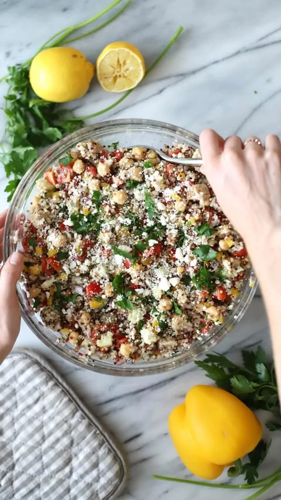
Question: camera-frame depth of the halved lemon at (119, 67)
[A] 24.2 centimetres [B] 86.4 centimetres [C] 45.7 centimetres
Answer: B

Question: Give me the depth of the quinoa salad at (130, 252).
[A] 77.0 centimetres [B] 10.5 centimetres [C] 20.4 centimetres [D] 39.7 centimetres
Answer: A

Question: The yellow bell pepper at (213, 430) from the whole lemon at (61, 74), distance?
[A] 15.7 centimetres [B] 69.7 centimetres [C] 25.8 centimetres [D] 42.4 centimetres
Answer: D

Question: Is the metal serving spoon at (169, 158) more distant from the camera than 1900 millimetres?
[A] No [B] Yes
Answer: A

